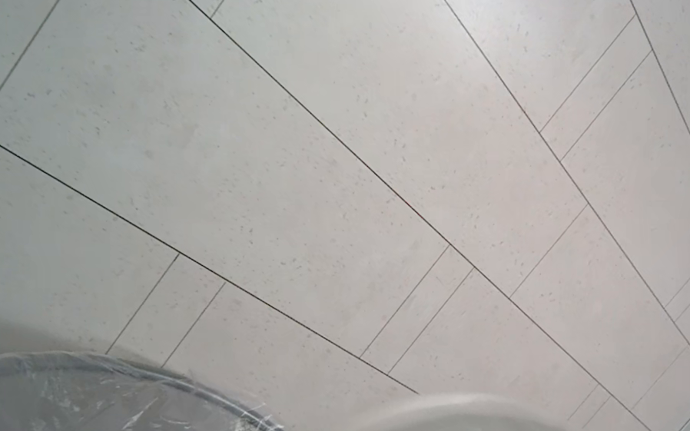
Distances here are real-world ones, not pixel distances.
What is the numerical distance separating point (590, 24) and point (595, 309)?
28.8cm

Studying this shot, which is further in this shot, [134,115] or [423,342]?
[423,342]

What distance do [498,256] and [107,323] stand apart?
0.325 m

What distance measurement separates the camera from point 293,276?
0.436 metres

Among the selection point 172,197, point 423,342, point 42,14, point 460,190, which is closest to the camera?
point 42,14

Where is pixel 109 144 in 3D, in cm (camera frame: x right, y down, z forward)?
(-14.5, -3.8, 38.8)

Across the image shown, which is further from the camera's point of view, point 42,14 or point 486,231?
point 486,231

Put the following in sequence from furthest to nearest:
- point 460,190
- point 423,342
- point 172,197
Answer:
point 423,342 → point 460,190 → point 172,197

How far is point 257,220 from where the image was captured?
0.416 meters

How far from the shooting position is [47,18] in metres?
0.365

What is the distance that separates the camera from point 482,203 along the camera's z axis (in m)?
0.459

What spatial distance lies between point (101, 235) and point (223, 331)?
0.105 meters

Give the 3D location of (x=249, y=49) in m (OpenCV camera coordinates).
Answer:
(-0.057, -0.099, 0.387)

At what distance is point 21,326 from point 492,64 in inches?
14.93

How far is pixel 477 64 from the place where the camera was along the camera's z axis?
0.417 metres

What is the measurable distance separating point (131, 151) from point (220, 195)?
5.9cm

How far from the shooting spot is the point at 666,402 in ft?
2.138

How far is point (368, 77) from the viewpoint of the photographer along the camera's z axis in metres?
0.403

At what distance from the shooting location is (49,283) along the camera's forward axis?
393mm

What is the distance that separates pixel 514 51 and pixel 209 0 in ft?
0.723

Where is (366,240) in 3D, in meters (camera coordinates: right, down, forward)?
(0.020, 0.022, 0.442)

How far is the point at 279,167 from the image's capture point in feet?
1.342

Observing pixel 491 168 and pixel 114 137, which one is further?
pixel 491 168
